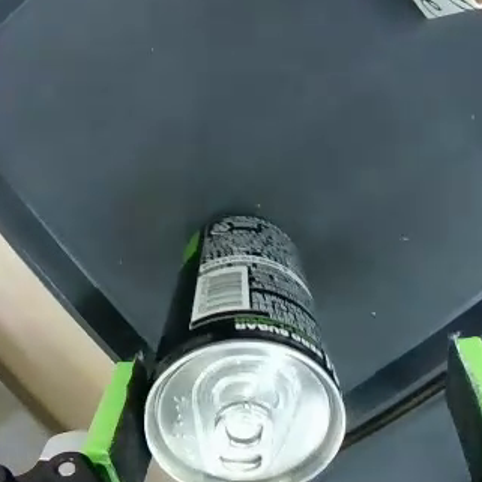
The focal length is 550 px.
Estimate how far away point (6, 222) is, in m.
0.230
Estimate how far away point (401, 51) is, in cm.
21.7
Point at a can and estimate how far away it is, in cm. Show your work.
Pixel: (244, 374)
Edges: (152, 378), (320, 336)
Size in the image = √((320 - 152)² + (378 - 336)²) = 173 px
Physical size ≈ 4.2 cm
Depth = focal length × physical size / size in the image = 550 × 4.2 / 173 = 13.4 cm
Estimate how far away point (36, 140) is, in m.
0.226
